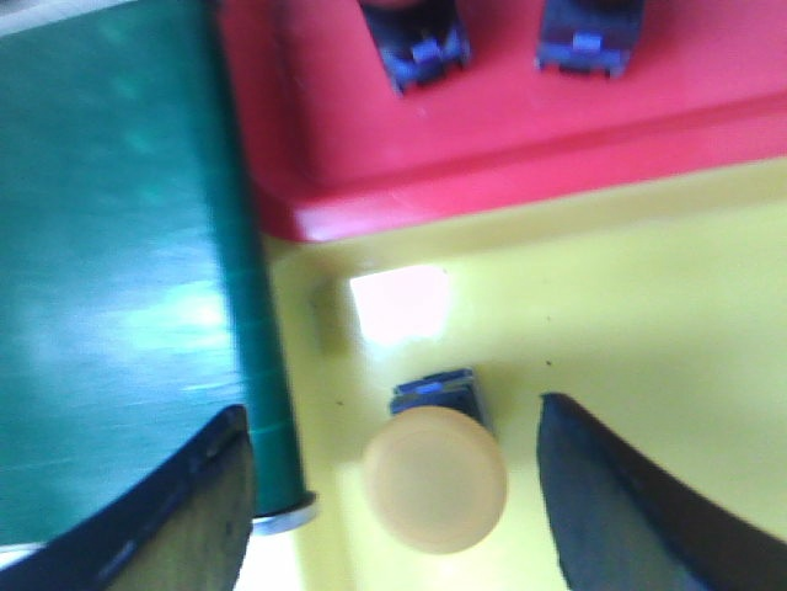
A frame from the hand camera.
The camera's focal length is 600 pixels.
remaining fingertip advance to the red tray near (351, 159) (mm)?
Answer:
144
remaining fingertip advance to the yellow button (mm)?
Answer:
30
remaining fingertip advance to the yellow tray near (635, 301) (mm)?
Answer:
107
aligned with the yellow button within 50mm?
Answer:
yep
Give the two-axis move, ignoring depth, that centers the gripper on the red tray near (351, 159). In mm, please. Positive means right and up.
Answer:
(-17, 33)
